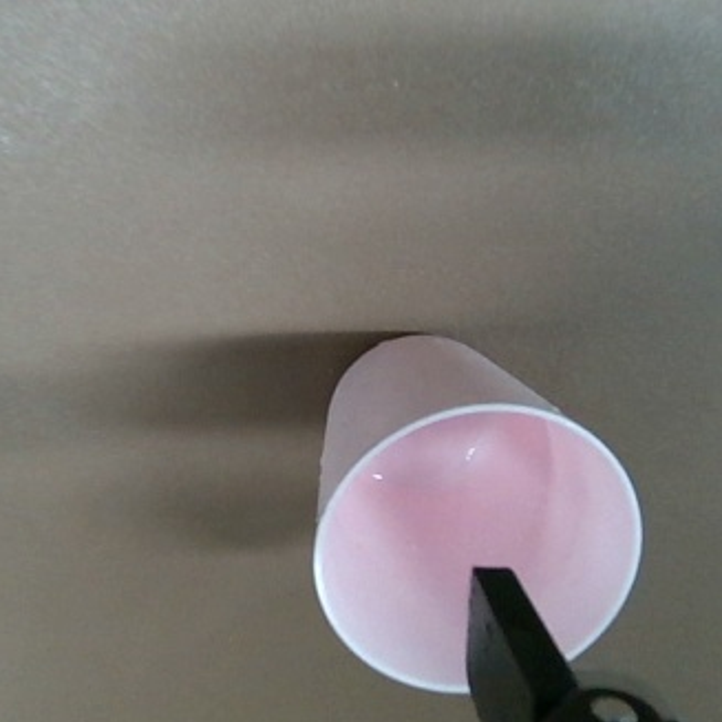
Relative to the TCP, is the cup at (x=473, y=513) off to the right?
Yes.
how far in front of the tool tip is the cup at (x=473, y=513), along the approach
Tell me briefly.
Around 10 cm forward.
